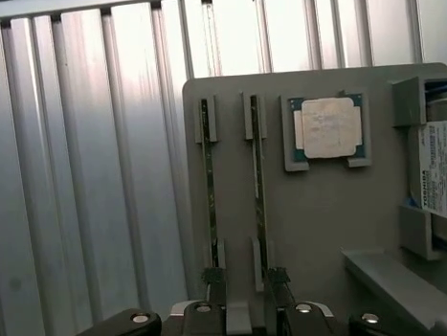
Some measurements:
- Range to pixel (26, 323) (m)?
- Around 0.305 m.
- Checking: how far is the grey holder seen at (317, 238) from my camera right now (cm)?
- Depth: 29.5 cm.
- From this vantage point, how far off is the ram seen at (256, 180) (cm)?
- Estimated at 28.1 cm.
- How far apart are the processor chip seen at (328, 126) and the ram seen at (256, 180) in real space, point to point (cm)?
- 6.6 cm or so.
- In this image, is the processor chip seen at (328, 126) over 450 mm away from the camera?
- no
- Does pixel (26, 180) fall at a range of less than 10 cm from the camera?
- no
